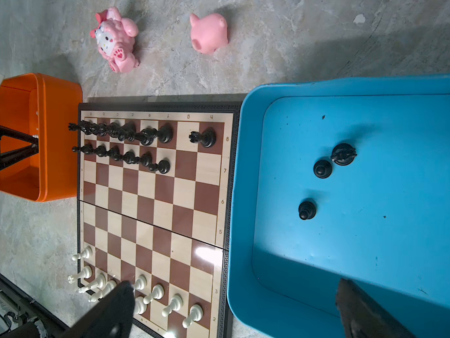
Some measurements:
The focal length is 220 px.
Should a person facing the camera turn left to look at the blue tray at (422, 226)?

yes

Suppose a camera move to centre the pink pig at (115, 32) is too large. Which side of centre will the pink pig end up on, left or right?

right

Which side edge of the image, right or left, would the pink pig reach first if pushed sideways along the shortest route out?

left

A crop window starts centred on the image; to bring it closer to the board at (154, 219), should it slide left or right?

left

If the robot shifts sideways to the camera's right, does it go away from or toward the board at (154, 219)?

away from

